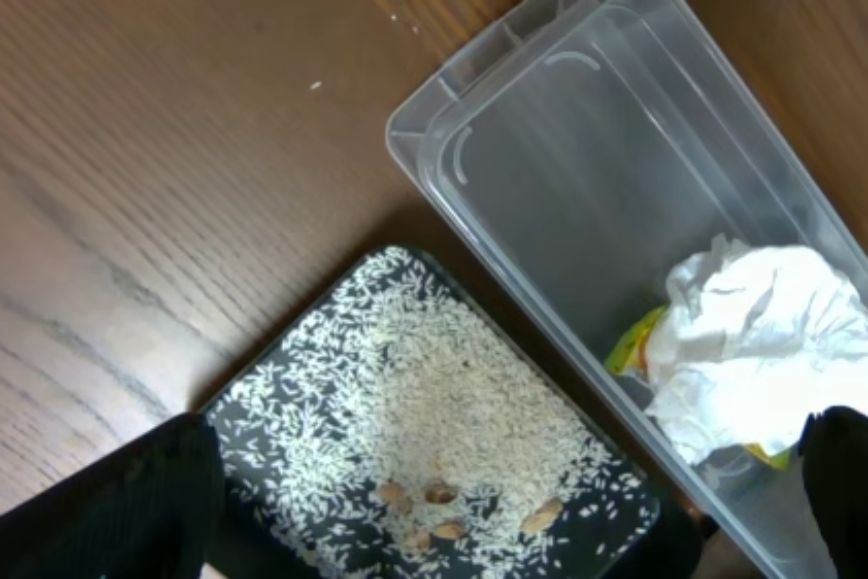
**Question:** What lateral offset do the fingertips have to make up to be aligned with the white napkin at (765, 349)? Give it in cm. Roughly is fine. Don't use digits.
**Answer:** Right by fourteen centimetres.

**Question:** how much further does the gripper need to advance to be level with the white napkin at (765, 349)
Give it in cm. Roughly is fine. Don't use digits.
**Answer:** Twenty-one centimetres.

